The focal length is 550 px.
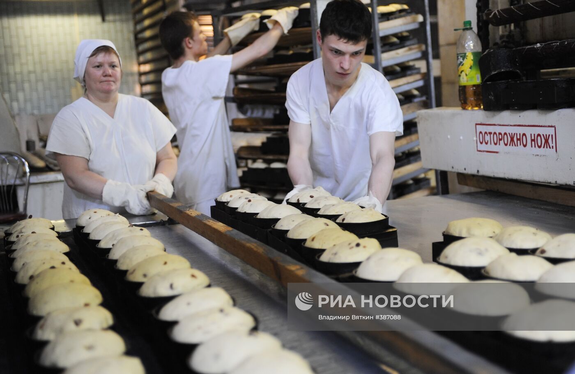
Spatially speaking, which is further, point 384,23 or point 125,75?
point 125,75

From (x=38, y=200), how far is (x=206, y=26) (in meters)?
2.28

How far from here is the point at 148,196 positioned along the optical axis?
249 cm

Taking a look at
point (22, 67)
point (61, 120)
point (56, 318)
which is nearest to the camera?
point (56, 318)

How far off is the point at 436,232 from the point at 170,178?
147 centimetres

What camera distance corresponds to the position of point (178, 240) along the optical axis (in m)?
2.04

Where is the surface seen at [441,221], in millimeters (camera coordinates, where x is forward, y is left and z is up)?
(2172, -612, -135)

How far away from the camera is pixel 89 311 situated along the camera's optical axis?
1.12 metres

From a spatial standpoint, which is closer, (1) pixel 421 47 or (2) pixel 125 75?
(1) pixel 421 47

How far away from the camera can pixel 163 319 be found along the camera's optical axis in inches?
42.9

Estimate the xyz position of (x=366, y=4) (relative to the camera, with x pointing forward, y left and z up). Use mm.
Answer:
(3648, -527, 1216)

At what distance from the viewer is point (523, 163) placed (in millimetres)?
2348

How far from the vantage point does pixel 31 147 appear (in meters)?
5.09

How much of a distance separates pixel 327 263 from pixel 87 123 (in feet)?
6.04

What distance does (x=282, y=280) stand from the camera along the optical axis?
1.26 meters

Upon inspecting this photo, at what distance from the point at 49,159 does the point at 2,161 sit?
1.22 ft

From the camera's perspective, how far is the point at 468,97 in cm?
263

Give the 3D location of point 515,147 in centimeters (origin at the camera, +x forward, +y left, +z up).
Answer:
(237, -99, 17)

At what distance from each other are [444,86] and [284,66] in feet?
3.64

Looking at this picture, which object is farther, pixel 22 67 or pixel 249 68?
pixel 22 67

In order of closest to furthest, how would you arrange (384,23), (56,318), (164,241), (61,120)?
(56,318)
(164,241)
(61,120)
(384,23)

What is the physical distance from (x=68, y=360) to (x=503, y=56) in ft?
6.70

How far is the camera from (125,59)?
7.05 m
